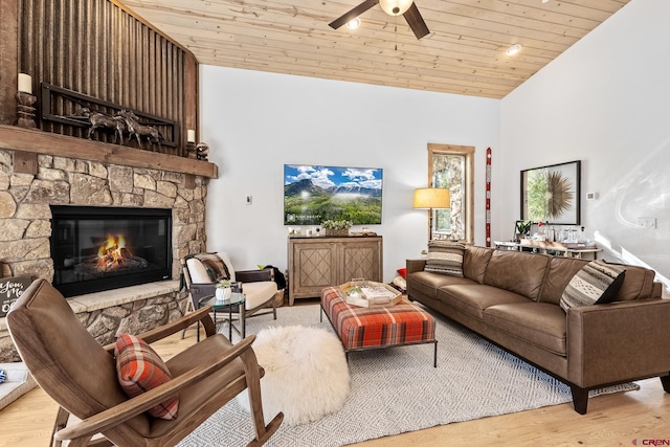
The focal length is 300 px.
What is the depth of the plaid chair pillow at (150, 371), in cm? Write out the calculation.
Endpoints: (122, 333), (166, 420)
True size ≈ 39.6 cm
Apparent size = √((166 − 122)² + (420 − 333)²) = 97 px
Distance from the camera = focal length × true size ÷ apparent size = 300 × 39.6 ÷ 97 = 122.5 cm
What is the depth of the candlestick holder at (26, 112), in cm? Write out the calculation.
Endpoints: (26, 92), (26, 128)
True size ≈ 28.4 cm
Apparent size = 128 − 92 = 36 px
Distance from the camera = focal length × true size ÷ apparent size = 300 × 28.4 ÷ 36 = 236.7 cm
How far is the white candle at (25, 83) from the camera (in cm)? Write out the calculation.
Endpoints: (25, 73), (25, 93)
True size ≈ 15.7 cm
Apparent size = 93 − 73 = 20 px
Distance from the camera = focal length × true size ÷ apparent size = 300 × 15.7 ÷ 20 = 235.5 cm
